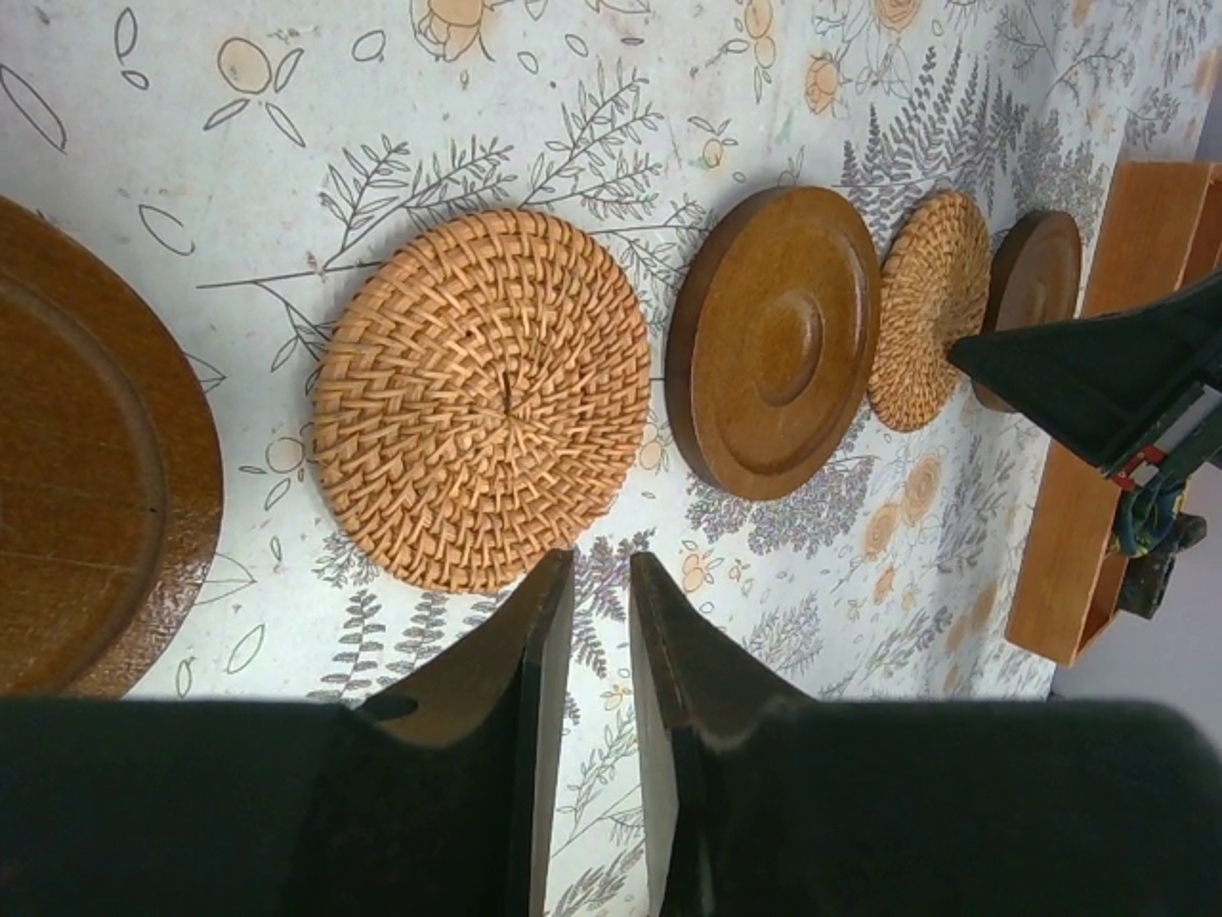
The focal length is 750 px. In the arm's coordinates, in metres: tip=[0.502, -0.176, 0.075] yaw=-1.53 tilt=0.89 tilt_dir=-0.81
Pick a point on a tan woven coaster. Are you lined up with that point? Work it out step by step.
Tan woven coaster: pixel (482, 400)
Going straight down, the gripper lands at: (453, 491)
Gap right in the image ~ 0.009 m
Gap up in the image ~ 0.022 m
Image right, in the arm's axes = (cos(yaw), sin(yaw)) = (cos(-1.53), sin(-1.53)) = (0.041, -0.999)
Image up, in the arm's axes = (-sin(yaw), cos(yaw)) = (0.999, 0.041)
Move = gap right * image right + gap up * image up = 0.009 * (0.041, -0.999) + 0.022 * (0.999, 0.041) = (0.022, -0.008) m
Target = tip + move = (0.502, -0.176) + (0.022, -0.008) = (0.524, -0.184) m
Length of the move = sqrt(0.022**2 + (-0.008)**2) = 0.023 m
Lined up (within 0.02 m)? 0.023 >= 0.02, so no
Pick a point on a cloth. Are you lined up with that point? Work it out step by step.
Cloth: pixel (243, 153)
Going straight down, the gripper lands at: (453, 491)
Gap right in the image ~ -0.038 m
Gap up in the image ~ 0.077 m
Image right, in the arm's axes = (cos(yaw), sin(yaw)) = (cos(-1.53), sin(-1.53)) = (0.041, -0.999)
Image up, in the arm's axes = (-sin(yaw), cos(yaw)) = (0.999, 0.041)
Move = gap right * image right + gap up * image up = -0.038 * (0.041, -0.999) + 0.077 * (0.999, 0.041) = (0.075, 0.041) m
Target = tip + move = (0.502, -0.176) + (0.075, 0.041) = (0.577, -0.135) m
Length of the move = sqrt(0.075**2 + 0.041**2) = 0.085 m
Lined up (within 0.02 m)? 0.085 >= 0.02, so no
